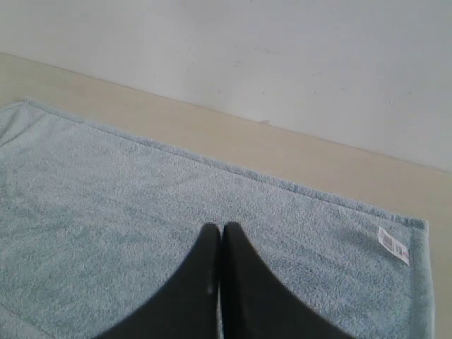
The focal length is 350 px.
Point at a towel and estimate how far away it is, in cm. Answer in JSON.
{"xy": [106, 206], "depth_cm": 44.6}
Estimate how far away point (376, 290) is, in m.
0.366
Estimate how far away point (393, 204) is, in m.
0.504
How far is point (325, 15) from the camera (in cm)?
56.3
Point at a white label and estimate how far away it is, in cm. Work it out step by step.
Pixel: (391, 244)
Edges: (378, 234), (408, 258)
Apparent span = √((408 - 378)² + (258 - 234)²) = 38 px
Actual span ≈ 4.3 cm
Depth = focal length × actual span / apparent span = 350 × 4.3 / 38 = 39.6 cm
